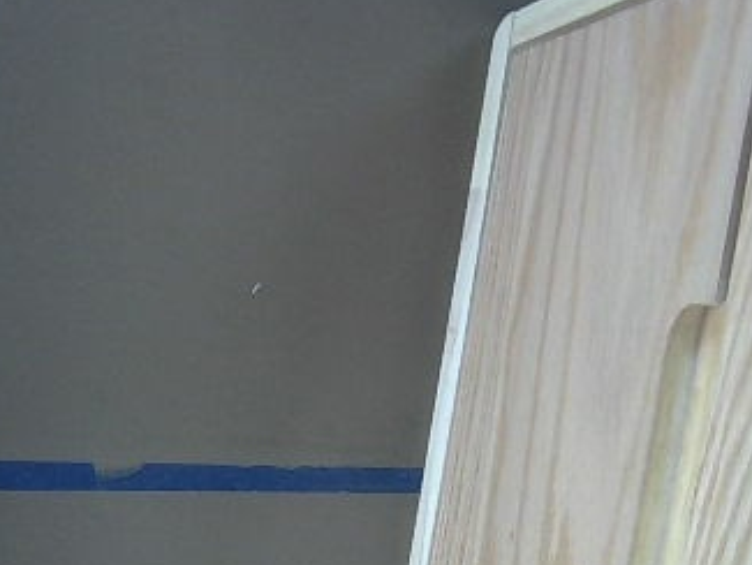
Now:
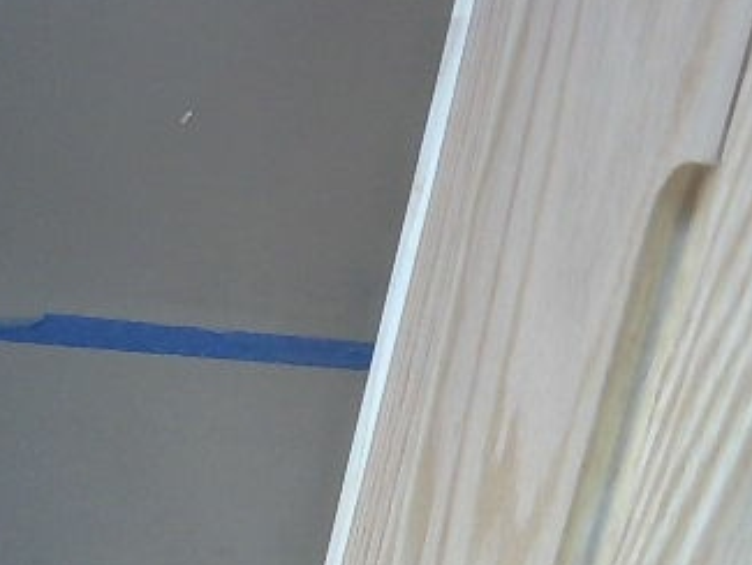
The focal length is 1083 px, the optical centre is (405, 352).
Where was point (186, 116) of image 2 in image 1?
[255, 288]
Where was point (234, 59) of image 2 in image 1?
[293, 237]
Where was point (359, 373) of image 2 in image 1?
[412, 495]
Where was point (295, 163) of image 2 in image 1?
[346, 319]
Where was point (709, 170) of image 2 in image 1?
[711, 309]
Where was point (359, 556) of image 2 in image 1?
out of view
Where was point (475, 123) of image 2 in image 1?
[501, 277]
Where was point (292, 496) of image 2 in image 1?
out of view
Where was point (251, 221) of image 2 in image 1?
[312, 371]
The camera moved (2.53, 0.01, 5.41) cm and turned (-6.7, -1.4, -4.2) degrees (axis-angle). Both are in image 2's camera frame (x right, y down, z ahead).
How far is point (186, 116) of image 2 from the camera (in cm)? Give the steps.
Same point in image 1: (255, 288)
Lens distortion: small
Corrected for the turn = (255, 288) rotated by (6.7, 1.4, 4.2) degrees = (290, 150)
Disparity in x = 290 - 186 = 104 px
Pixels from centre = 290 - 405 = -115 px
Depth = (focal length · move right - pixels from centre · move ahead) / disparity = (1083 · 2.53 - (-115) · 5.41) / 104 = (2739.99 - (-622.15)) / 104 = 3362.14 / 104 = 32.3 cm
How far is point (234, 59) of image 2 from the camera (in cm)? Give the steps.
Same point in image 1: (293, 237)
Lens distortion: small
Corrected for the turn = (293, 237) rotated by (6.7, 1.4, 4.2) degrees = (331, 100)
Disparity in x = 331 - 234 = 97 px
Pixels from centre = 331 - 405 = -74 px
Depth = (focal length · move right - pixels from centre · move ahead) / disparity = (1083 · 2.53 - (-74) · 5.41) / 97 = (2739.99 - (-400.34)) / 97 = 3140.33 / 97 = 32.4 cm
